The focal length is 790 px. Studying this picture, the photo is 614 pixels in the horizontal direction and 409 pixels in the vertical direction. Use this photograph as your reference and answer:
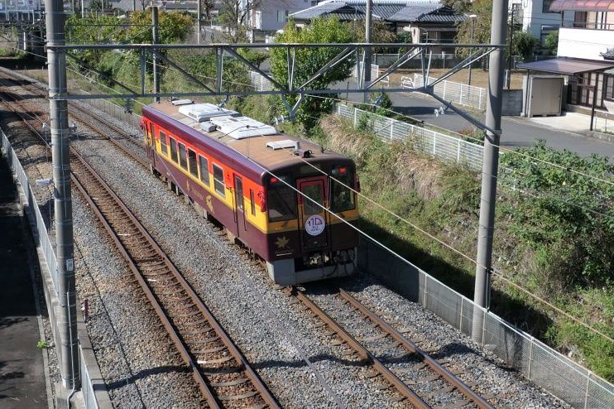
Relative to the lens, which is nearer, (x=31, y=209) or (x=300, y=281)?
(x=300, y=281)

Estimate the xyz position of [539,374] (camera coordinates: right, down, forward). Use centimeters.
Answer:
(333, 245, 1148)

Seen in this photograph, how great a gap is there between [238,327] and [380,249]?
415cm

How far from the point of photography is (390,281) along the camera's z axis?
15.7m

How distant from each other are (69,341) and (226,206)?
6.04 metres

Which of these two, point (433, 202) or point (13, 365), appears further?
point (433, 202)

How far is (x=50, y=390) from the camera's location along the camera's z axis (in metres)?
12.8

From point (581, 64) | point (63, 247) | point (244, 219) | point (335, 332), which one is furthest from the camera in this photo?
point (581, 64)

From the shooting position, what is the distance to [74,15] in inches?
2128

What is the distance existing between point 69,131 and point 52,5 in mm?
1728

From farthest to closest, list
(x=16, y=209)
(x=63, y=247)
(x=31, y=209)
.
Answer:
1. (x=16, y=209)
2. (x=31, y=209)
3. (x=63, y=247)

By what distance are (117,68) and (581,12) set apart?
83.6ft

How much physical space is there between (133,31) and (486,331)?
31.7 m

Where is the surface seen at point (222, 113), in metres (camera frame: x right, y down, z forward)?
(-2.08, -2.23, 19.19)

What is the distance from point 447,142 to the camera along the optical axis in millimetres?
18795

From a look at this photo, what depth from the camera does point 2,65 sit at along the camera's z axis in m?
60.5

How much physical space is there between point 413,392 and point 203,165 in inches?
334

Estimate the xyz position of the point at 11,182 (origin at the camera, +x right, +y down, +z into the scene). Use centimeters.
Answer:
(-1012, -75, 2651)

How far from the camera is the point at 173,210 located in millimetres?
20149

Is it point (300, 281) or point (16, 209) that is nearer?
point (300, 281)

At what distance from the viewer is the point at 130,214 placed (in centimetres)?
1968

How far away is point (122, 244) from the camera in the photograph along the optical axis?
17.2 meters

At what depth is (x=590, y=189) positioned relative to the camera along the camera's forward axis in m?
13.7
